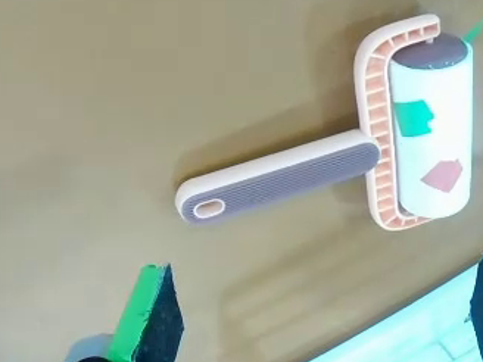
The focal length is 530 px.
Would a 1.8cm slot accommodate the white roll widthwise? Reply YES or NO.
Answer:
NO
